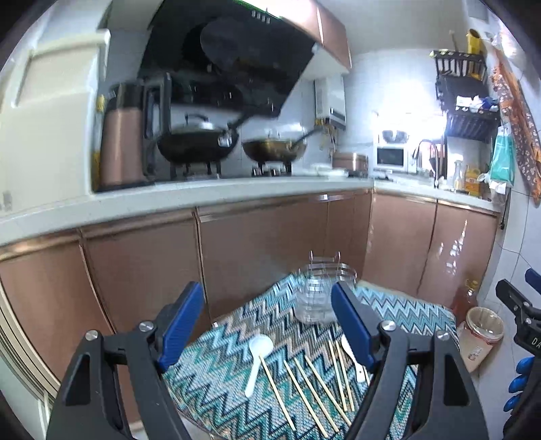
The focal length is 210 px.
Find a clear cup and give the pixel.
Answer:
[321, 291]

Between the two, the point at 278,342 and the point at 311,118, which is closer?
the point at 278,342

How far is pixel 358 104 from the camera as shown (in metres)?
1.597

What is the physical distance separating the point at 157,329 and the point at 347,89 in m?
2.254

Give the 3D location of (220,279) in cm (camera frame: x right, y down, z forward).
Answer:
(-12.3, 13.4, 52.4)

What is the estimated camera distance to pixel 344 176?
1120 mm

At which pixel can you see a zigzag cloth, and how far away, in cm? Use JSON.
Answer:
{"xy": [233, 342], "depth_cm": 41.7}

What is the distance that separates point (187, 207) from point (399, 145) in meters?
1.762

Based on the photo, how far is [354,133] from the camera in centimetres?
169.9

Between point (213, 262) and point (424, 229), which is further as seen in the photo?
point (424, 229)

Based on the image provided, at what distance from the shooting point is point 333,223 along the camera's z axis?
89.9 centimetres

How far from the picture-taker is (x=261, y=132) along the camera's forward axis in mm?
1223

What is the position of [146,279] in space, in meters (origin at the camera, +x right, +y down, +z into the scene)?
(-0.260, 0.110, 0.381)

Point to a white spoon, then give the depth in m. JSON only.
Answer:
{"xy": [257, 355], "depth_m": 0.373}

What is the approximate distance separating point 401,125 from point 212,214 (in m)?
1.802

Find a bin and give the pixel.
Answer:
(481,327)

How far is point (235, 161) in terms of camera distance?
1.140m

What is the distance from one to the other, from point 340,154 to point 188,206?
1567 millimetres

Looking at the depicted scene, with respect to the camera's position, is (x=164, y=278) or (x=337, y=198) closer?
(x=164, y=278)

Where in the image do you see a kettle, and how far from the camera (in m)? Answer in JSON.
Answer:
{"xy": [123, 149], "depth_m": 0.344}

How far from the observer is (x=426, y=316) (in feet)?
1.424

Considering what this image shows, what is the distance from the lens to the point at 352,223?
3.457 ft
